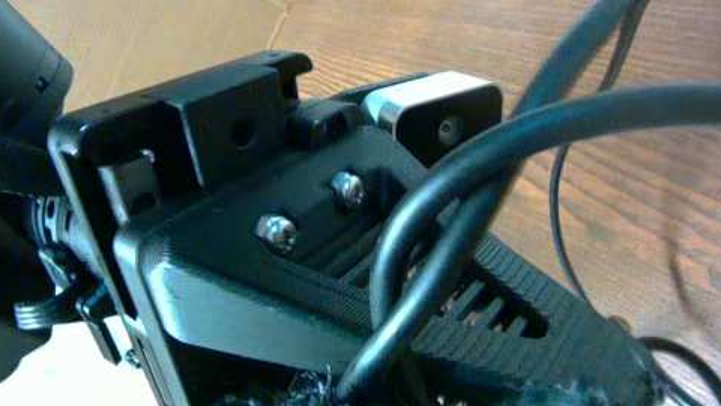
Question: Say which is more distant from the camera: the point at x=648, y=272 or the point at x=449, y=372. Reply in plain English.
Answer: The point at x=648, y=272, it's more distant.

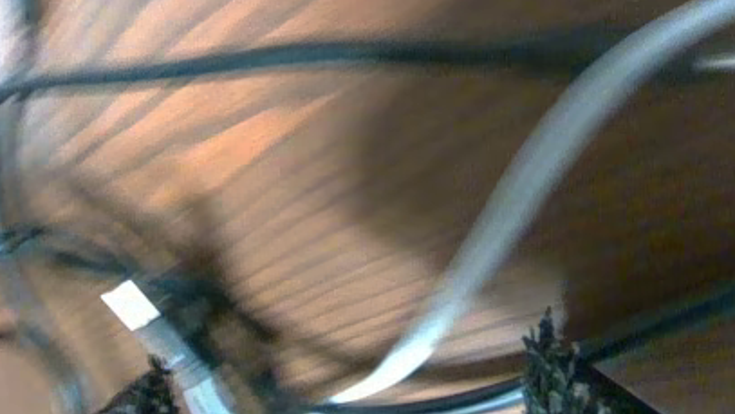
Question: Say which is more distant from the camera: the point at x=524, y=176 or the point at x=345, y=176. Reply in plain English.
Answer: The point at x=345, y=176, it's more distant.

